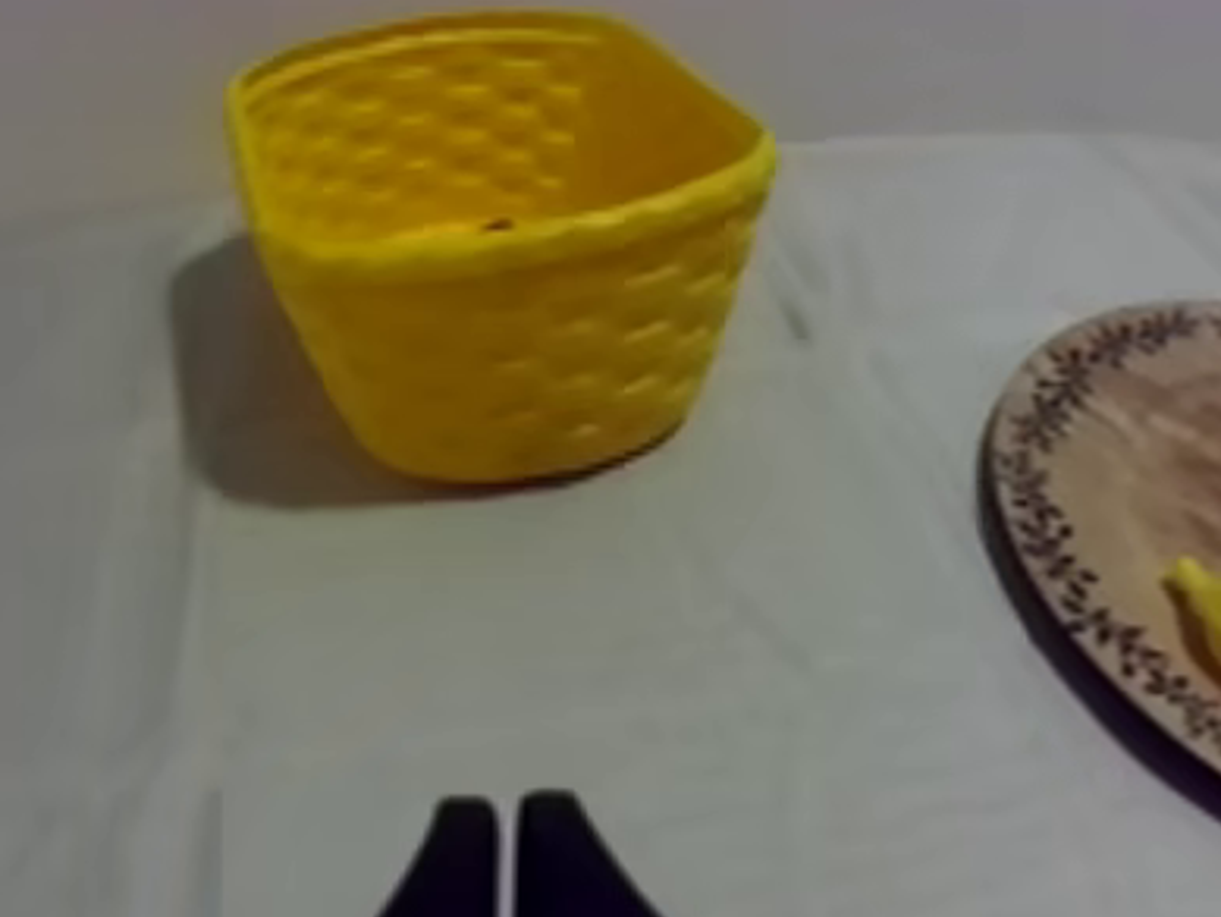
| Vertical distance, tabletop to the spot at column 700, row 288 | 72 mm. |
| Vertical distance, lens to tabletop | 292 mm. |
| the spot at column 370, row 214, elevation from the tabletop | 22 mm. |
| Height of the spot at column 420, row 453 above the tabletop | 18 mm. |
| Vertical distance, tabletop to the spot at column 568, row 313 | 78 mm. |
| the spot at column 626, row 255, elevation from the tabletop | 96 mm. |
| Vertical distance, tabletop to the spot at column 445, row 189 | 25 mm. |
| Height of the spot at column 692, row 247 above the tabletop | 92 mm. |
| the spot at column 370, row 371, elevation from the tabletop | 60 mm. |
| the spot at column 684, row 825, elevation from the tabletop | 0 mm. |
